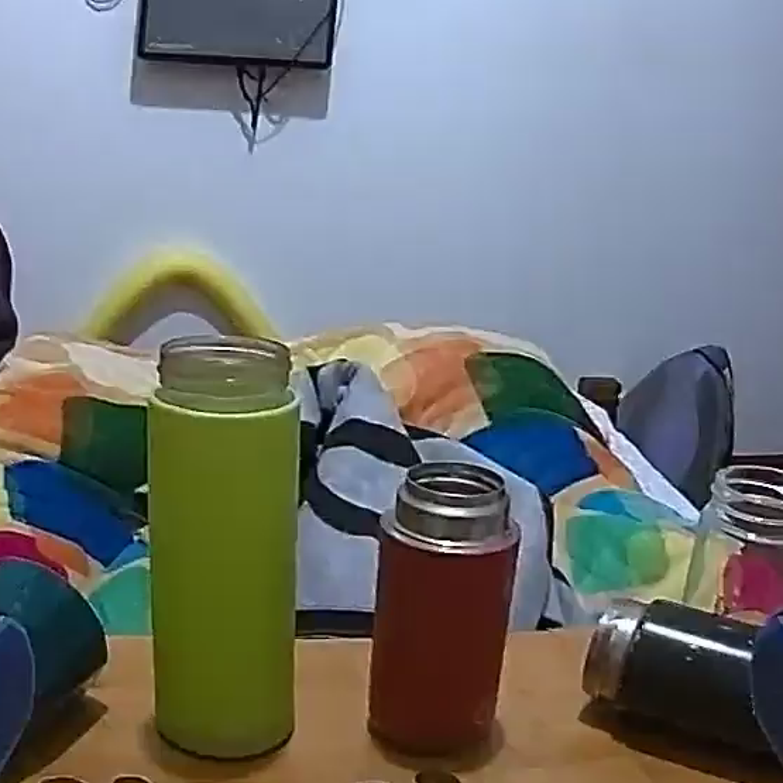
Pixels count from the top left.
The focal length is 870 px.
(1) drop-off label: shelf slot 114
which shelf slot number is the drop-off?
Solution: The drop-off is shelf slot 114.
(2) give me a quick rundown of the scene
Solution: Several open bottles and flasks are on a wooden surface, some upright and some lying on their sides. Behind them is a heap of multicoloured patterned bedding against a pale wall. A dark screen-like panel with cables hanging below it is mounted up on the wall.
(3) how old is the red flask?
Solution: Can't tell from a photo.
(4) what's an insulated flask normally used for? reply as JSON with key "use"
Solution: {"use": "keeping drinks hot or cold"}
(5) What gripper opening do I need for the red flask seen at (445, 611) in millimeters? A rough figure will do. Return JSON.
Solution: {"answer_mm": 59}
